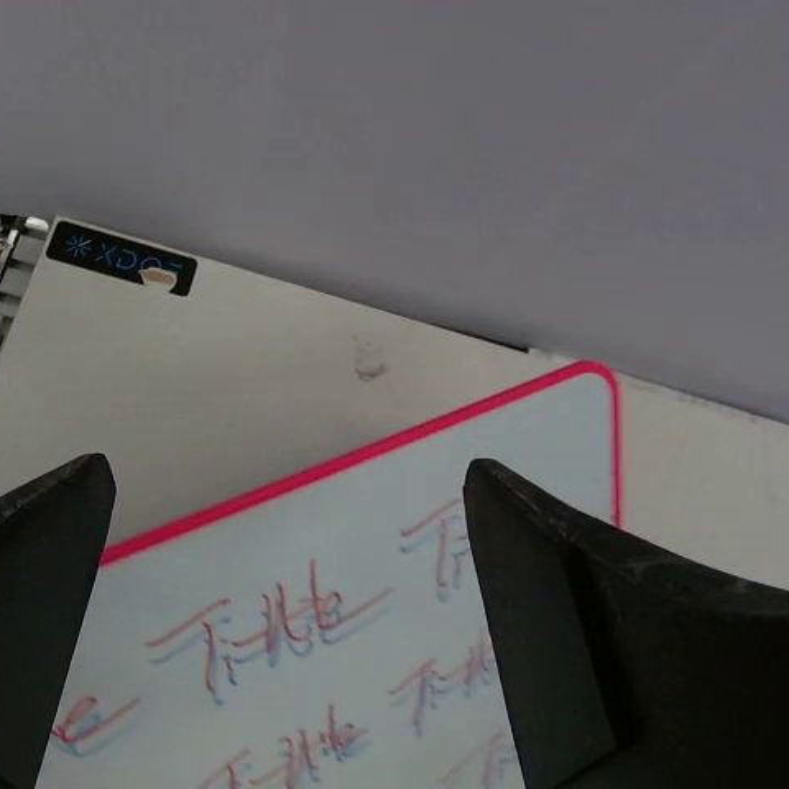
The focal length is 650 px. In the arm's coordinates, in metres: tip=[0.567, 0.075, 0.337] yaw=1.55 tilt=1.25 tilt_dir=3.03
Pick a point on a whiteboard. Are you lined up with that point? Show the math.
Whiteboard: at (285, 636)
Where the gripper would land if lowered vertically: (220, 546)
Gap right in the image ≈ 0.035 m
Gap up in the image ≈ -0.034 m
Image right, in the arm's axes = (cos(yaw), sin(yaw)) = (cos(1.55), sin(1.55)) = (0.021, 1.000)
Image up, in the arm's axes = (-sin(yaw), cos(yaw)) = (-1.000, 0.021)
Move = gap right × image right + gap up × image up = 0.035 × (0.021, 1.000) + (-0.034) × (-1.000, 0.021) = (0.035, 0.034) m
Goal = tip + move = (0.567, 0.075) + (0.035, 0.034) = (0.602, 0.109) m
Length of the move = √(0.035² + 0.034²) = 0.049 m
Lined up (within 0.02 m)? 0.049 ≥ 0.02, so no
